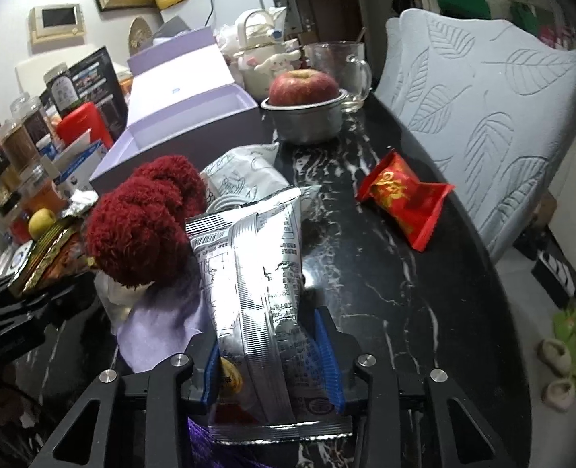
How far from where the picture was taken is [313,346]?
8.9 centimetres

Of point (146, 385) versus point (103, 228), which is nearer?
point (146, 385)

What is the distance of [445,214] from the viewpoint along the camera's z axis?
0.173 metres

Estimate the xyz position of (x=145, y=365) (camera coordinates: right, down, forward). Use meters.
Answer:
(-0.072, 0.067, 0.098)

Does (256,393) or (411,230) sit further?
(411,230)

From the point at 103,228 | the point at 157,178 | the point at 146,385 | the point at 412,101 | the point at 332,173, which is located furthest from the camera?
the point at 412,101

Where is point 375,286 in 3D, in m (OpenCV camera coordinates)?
(0.053, 0.031, 0.143)

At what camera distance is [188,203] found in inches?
5.88

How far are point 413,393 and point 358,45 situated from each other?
0.376 meters

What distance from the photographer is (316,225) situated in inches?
7.32

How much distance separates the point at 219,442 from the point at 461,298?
0.159 metres

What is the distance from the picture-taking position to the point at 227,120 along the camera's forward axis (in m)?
0.241

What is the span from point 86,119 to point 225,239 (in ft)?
1.570

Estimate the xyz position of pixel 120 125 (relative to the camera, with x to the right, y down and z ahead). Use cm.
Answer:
(-39.0, -26.6, 44.9)

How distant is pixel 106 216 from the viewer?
9.9 centimetres

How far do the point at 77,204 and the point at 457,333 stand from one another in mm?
476

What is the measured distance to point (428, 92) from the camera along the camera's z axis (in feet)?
1.154

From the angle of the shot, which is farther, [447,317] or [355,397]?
[447,317]

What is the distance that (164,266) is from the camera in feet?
0.368

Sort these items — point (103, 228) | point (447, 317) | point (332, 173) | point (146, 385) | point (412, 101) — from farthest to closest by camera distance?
point (412, 101)
point (332, 173)
point (447, 317)
point (103, 228)
point (146, 385)

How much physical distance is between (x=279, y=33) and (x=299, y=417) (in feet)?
1.714

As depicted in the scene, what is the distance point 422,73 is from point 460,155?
20.5 centimetres

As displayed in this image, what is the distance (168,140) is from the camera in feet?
0.765
